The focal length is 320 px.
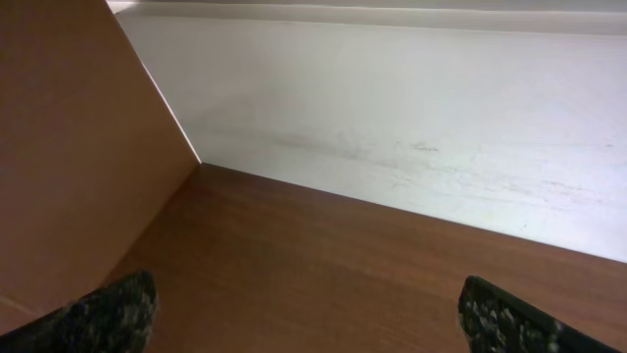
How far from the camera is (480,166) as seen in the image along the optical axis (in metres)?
0.484

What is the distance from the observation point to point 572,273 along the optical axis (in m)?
0.514

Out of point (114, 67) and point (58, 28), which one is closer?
point (58, 28)

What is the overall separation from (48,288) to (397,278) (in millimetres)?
586

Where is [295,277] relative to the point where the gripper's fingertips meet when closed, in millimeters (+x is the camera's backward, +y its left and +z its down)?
(-474, 33, 144)

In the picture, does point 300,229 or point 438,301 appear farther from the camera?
point 300,229

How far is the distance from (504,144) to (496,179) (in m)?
0.075

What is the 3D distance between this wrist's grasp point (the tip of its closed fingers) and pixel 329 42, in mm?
395

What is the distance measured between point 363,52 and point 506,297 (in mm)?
393

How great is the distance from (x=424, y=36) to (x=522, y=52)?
0.107 metres

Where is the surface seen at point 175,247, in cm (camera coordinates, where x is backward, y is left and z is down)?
(-64.4, 28.1, 14.2)

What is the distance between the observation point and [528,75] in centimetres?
36.1

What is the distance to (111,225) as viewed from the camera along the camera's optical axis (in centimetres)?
61.0

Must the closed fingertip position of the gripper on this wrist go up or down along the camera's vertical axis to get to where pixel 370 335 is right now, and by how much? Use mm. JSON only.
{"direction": "down", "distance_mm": 211}

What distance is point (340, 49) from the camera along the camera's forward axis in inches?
16.83

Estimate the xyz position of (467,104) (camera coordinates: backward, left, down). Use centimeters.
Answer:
(-41.8, -20.3, -9.7)

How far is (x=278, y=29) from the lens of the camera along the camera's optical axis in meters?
0.441

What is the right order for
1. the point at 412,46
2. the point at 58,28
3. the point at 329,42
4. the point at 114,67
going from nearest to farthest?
1. the point at 412,46
2. the point at 329,42
3. the point at 58,28
4. the point at 114,67

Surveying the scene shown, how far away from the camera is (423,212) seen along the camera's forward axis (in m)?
0.620

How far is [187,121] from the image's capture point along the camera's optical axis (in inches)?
27.55

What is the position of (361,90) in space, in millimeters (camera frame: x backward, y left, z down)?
(-466, -68, -127)

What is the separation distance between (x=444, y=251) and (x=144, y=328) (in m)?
0.561

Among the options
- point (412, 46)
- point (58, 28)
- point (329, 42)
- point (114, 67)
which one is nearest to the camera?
point (412, 46)

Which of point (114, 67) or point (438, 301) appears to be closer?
point (438, 301)

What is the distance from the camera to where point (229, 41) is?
1.605 ft

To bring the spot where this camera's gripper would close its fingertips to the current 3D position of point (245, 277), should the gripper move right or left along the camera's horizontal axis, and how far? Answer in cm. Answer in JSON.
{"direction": "left", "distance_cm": 12.5}

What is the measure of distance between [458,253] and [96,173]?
662 millimetres
